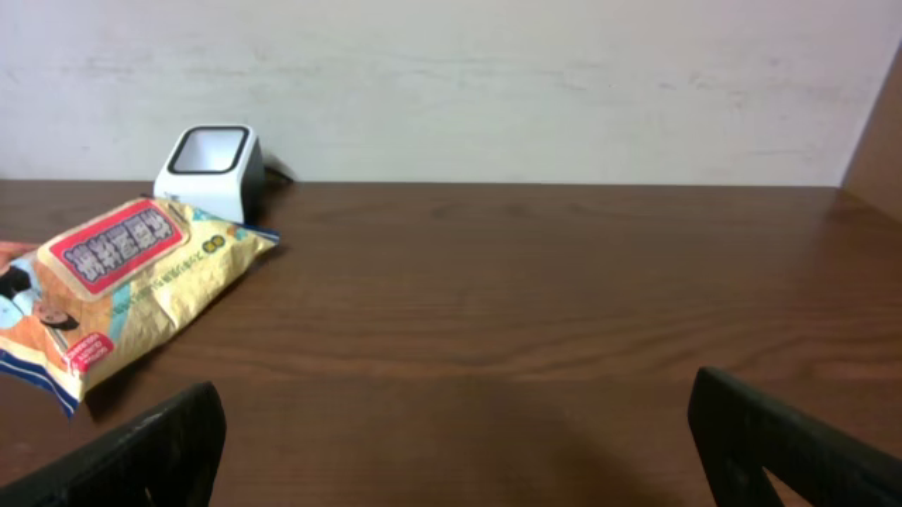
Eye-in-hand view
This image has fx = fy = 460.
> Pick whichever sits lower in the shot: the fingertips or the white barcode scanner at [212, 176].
the fingertips
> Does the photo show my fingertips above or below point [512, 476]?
above
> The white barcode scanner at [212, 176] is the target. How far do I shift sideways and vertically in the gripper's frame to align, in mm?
235 millimeters left and 48 millimeters down
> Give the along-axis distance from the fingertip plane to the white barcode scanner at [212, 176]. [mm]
367 millimeters
